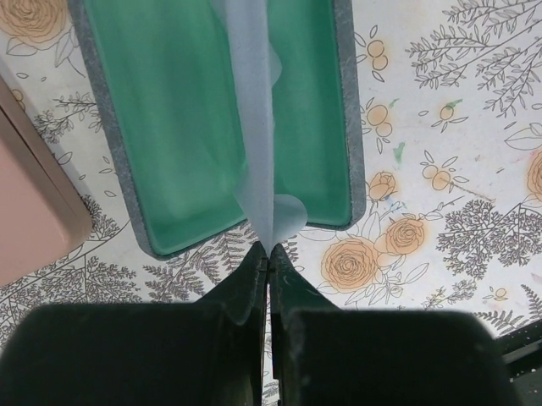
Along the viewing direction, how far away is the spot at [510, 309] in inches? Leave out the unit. 9.6
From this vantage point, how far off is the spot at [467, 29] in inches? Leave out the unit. 7.3
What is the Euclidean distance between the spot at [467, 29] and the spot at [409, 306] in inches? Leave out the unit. 7.1
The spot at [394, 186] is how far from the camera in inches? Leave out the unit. 8.3
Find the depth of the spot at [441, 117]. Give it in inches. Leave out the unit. 7.8
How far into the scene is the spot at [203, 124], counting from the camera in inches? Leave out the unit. 7.1
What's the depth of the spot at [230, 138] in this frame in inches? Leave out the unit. 7.3
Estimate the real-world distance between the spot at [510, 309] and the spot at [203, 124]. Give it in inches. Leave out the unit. 10.0
